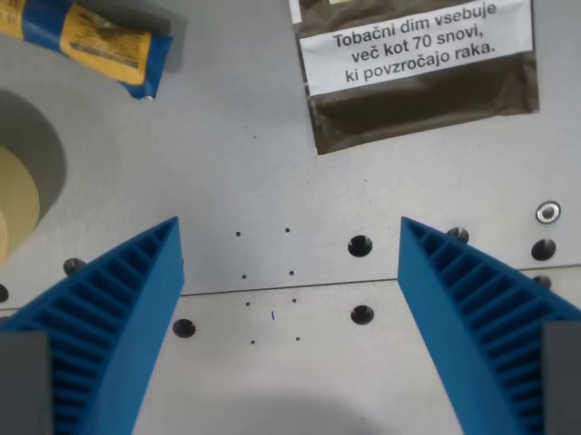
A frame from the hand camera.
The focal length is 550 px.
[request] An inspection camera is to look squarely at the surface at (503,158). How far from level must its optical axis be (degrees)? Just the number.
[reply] 90
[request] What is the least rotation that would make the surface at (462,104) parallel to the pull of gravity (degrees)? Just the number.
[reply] 88
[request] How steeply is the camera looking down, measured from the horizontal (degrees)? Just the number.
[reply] 66
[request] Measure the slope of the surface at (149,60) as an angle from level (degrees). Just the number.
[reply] 35
